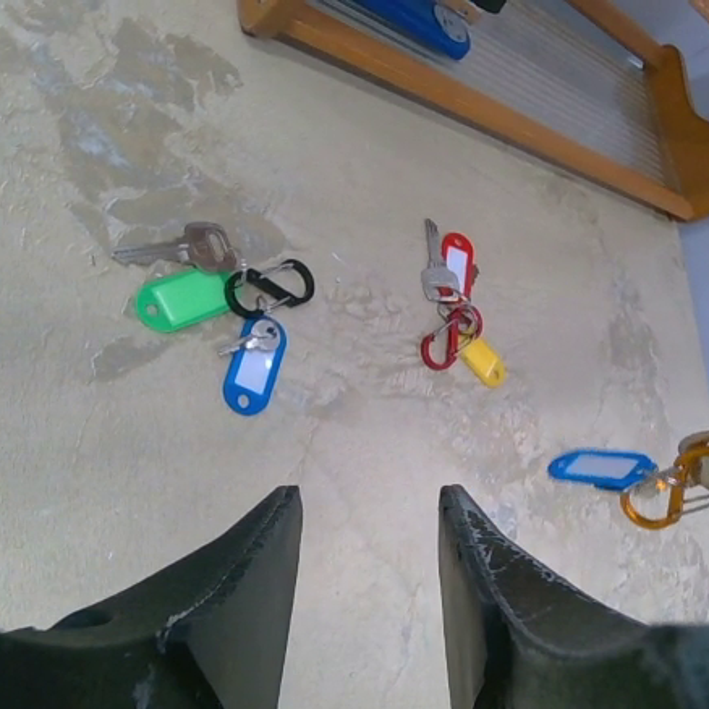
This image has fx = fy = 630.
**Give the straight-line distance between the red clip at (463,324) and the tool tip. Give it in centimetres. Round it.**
25 centimetres

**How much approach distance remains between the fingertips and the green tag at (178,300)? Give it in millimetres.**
126 millimetres

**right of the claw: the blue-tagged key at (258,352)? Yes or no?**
no

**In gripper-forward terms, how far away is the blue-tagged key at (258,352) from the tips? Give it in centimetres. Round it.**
13 centimetres

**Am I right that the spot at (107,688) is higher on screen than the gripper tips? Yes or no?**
no

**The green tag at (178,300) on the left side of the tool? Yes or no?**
yes

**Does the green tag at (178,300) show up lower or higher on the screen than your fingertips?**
higher

